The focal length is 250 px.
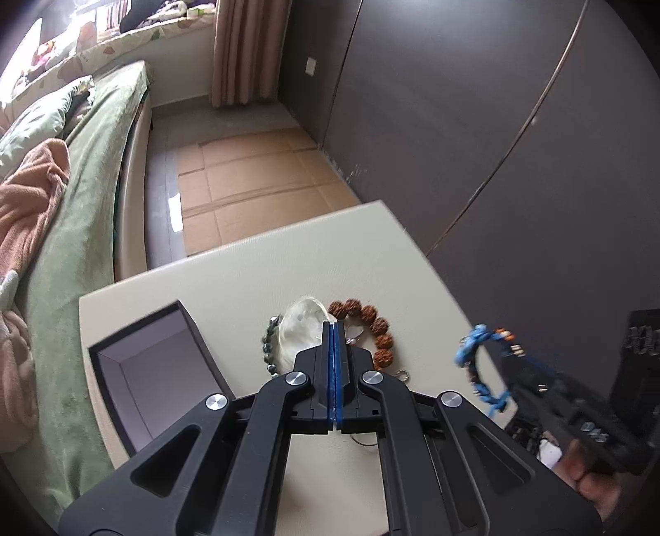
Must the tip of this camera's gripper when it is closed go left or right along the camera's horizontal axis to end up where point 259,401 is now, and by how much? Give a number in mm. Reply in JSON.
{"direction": "left", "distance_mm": 21}

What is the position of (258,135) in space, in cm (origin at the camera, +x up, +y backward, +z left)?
(66.6, -116.0, 37.2)

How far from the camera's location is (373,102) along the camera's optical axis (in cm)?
76.3

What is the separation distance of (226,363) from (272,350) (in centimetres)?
4.8

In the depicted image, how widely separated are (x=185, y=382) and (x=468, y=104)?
0.754m

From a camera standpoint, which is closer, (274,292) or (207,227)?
(274,292)

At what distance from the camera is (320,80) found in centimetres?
97.2

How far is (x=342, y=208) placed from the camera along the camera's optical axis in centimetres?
98.2

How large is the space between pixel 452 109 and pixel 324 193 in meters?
0.611

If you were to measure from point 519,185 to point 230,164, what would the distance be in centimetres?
107.6

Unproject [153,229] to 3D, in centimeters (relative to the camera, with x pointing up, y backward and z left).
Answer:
(12.8, -76.0, 64.8)

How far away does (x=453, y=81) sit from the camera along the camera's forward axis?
18.63 inches

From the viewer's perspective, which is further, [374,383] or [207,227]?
[207,227]

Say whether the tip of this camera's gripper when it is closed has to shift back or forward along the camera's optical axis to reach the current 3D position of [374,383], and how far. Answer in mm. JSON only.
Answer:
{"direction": "back", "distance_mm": 53}

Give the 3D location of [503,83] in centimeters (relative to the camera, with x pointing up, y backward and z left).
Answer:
(41.3, -36.3, -39.5)

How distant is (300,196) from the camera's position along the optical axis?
38.36 inches

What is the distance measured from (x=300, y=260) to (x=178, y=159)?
1.079 meters

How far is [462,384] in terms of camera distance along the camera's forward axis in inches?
9.52

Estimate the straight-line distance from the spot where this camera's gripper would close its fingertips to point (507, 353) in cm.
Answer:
13.4

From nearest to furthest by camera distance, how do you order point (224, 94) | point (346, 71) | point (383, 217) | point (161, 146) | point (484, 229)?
1. point (383, 217)
2. point (484, 229)
3. point (346, 71)
4. point (161, 146)
5. point (224, 94)

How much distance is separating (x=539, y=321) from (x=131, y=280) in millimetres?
802

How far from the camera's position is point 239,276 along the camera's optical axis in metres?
0.264

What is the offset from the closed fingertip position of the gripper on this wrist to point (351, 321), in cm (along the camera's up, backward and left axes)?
(-2.5, -13.0, -2.3)

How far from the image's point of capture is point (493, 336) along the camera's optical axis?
0.162 metres

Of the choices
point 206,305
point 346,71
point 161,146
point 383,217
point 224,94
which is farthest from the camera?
point 224,94

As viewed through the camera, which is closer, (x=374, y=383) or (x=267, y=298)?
(x=374, y=383)

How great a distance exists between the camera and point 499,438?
0.045 m
